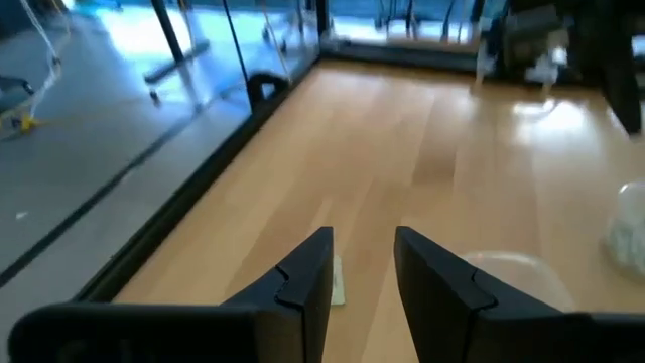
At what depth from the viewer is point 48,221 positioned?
126.3 centimetres

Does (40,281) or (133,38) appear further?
(133,38)

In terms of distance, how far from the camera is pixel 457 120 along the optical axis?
49.1cm

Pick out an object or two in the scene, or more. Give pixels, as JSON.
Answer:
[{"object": "packet", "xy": [338, 284]}]

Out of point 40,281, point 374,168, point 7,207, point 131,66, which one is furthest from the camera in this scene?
point 131,66

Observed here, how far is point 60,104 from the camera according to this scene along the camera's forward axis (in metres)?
1.89

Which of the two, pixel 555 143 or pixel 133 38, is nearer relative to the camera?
pixel 555 143

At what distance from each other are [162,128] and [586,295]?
5.918ft

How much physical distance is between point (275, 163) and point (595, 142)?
0.44 m

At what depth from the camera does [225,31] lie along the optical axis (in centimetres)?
254.5

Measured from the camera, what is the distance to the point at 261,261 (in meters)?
0.34

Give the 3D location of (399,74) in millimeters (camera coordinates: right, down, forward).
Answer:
(138, -208, 608)

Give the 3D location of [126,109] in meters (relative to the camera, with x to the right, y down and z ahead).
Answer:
(-1.126, -0.429, 1.832)

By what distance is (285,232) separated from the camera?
1.193ft

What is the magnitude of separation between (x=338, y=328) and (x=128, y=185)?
1413mm

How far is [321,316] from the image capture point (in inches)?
3.17

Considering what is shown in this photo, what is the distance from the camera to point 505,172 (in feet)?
1.34

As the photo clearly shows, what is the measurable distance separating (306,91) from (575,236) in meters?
0.44
